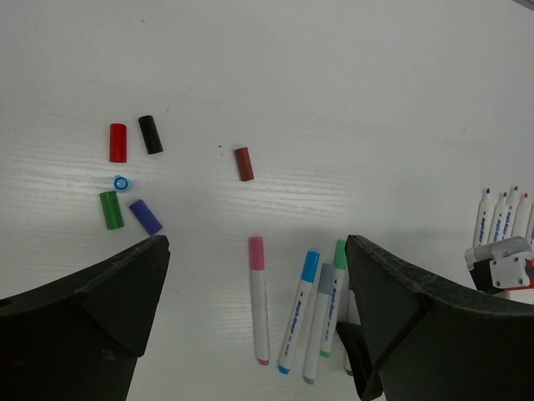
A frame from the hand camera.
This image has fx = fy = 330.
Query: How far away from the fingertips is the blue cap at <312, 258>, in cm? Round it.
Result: 19cm away.
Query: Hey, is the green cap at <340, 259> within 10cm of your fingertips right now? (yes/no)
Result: no
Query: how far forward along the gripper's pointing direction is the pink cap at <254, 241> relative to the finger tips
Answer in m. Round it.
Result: 0.08m from the fingertips.
